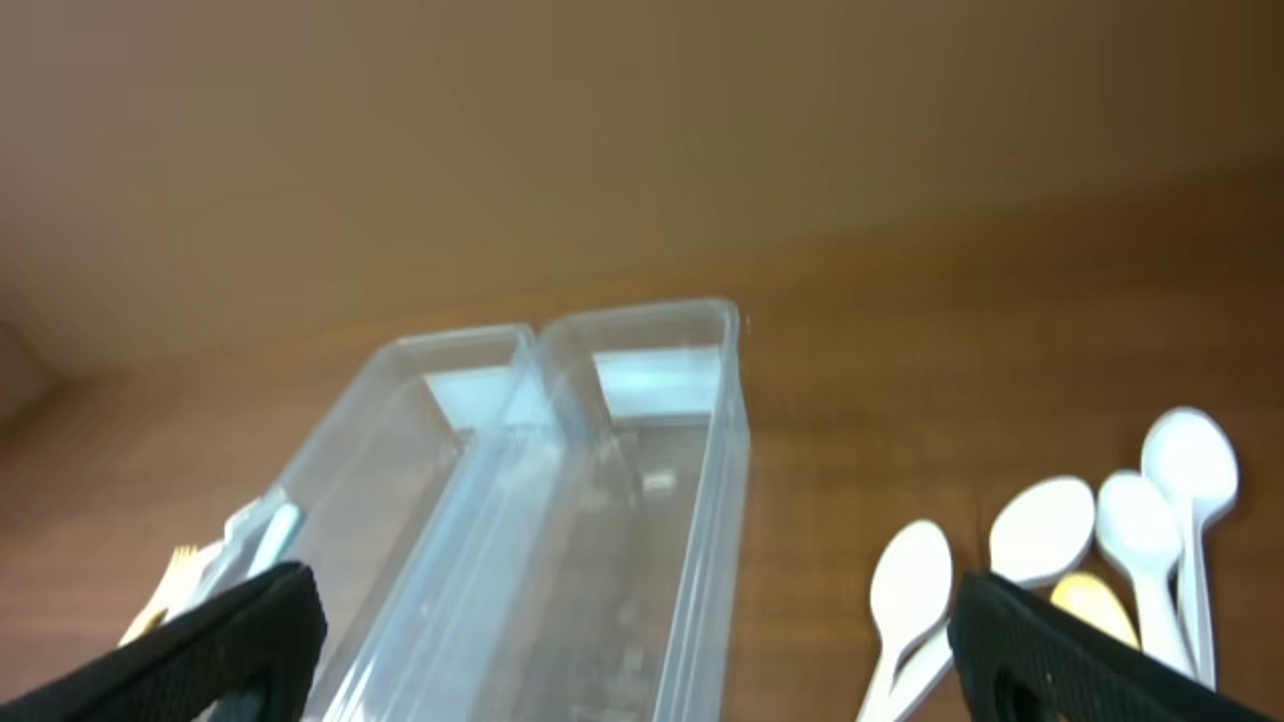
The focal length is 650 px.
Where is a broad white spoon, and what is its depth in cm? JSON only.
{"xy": [1188, 454], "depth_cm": 32.2}
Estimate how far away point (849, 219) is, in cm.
58.2
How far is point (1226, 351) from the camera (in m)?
0.378
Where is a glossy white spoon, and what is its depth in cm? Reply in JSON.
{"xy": [1138, 538], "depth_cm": 29.9}
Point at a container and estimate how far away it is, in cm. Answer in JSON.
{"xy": [550, 618], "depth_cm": 37.1}
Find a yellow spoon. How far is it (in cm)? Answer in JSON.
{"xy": [1086, 598], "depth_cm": 28.4}
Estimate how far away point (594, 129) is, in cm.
56.3
